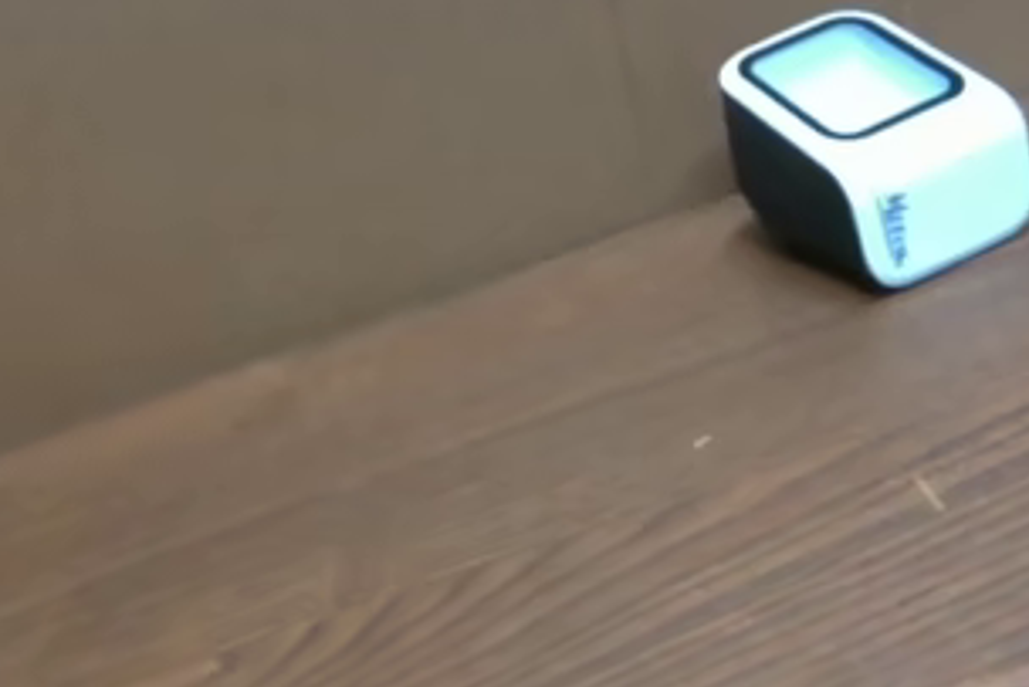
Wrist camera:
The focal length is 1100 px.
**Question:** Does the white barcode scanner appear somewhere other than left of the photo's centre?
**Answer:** yes

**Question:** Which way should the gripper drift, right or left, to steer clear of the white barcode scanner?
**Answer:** left

